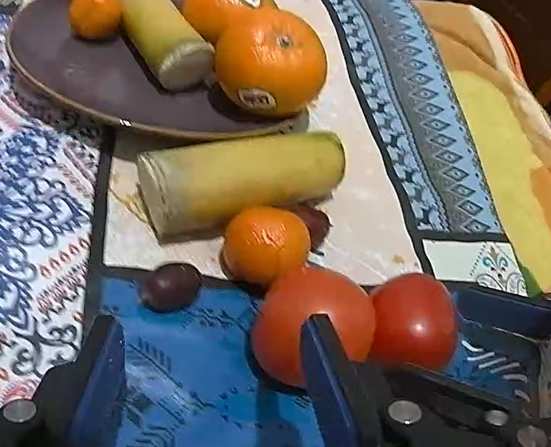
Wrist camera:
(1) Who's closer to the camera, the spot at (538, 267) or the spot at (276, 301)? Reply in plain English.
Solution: The spot at (276, 301) is nearer the lens.
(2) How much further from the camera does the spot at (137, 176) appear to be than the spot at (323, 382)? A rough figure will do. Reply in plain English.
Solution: 11 cm more distance.
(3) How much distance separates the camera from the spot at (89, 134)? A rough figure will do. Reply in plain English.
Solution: 21 cm or so.
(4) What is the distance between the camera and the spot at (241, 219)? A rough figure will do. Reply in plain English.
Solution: That's 18 cm.
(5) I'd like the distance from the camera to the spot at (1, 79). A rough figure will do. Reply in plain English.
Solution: That's 22 cm.
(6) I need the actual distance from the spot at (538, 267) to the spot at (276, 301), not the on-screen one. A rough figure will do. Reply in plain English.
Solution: It's about 22 cm.
